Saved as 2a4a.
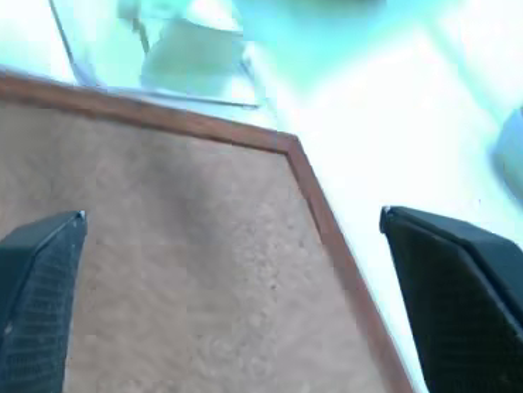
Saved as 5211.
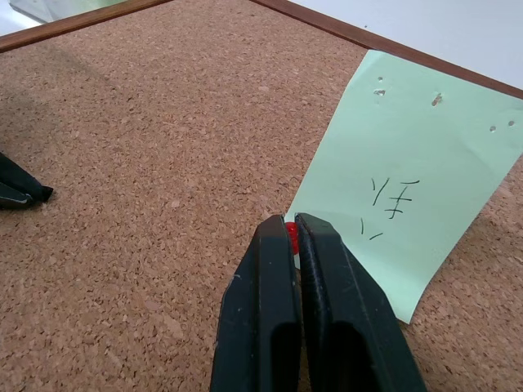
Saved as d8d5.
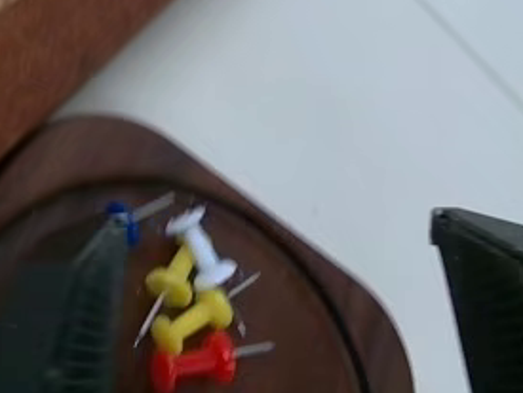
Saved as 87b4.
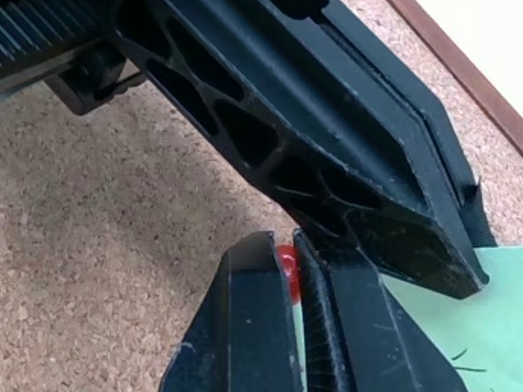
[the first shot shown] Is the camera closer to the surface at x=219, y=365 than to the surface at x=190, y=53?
yep
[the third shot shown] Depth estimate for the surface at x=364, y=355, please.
Roughly 15.8 centimeters from the viewpoint.
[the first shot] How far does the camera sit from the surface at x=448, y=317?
Roughly 8.6 centimeters from the viewpoint.
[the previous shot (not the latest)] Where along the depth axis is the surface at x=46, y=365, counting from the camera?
It's roughly 6.5 centimeters from the lens.
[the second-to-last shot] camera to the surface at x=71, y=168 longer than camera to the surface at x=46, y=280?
yep
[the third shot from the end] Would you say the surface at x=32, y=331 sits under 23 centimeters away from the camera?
yep
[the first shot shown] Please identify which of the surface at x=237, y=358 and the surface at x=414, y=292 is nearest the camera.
The surface at x=414, y=292 is closer.
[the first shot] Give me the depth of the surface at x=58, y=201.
About 22.0 centimeters from the camera.
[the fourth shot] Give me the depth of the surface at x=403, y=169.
Around 9.8 centimeters.
